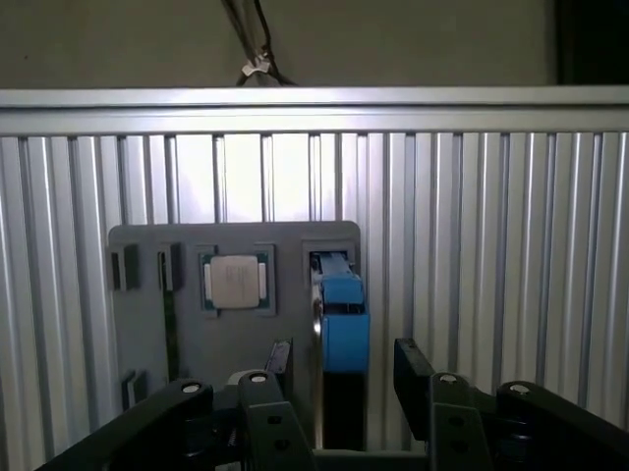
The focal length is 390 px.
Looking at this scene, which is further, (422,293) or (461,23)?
(461,23)

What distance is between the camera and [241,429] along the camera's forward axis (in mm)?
98

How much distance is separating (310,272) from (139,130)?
181mm

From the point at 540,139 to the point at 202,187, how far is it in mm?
285

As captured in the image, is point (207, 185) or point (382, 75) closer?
point (207, 185)

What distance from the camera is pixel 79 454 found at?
75 mm

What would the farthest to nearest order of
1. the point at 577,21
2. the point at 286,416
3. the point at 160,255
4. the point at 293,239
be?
the point at 577,21 > the point at 293,239 > the point at 160,255 > the point at 286,416

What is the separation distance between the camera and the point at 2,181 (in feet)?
1.039

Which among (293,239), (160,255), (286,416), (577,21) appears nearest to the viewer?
(286,416)

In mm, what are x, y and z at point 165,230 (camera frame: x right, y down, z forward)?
(-122, -8, 316)

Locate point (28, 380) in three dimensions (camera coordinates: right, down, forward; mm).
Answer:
(-249, 122, 334)

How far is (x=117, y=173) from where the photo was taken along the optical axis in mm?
317

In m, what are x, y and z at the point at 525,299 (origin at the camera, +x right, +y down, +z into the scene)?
(0.183, 0.052, 0.337)

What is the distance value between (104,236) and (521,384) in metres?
0.321

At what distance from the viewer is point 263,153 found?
0.320 m

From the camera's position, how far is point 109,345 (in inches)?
13.07

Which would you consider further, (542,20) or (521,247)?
(542,20)

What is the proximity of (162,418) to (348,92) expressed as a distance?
0.284 meters

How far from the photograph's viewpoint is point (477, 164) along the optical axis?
1.061 ft

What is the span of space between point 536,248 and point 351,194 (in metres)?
0.167

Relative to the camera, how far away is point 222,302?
0.311 meters

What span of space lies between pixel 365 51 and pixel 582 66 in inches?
22.49

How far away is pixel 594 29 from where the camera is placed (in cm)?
98.0
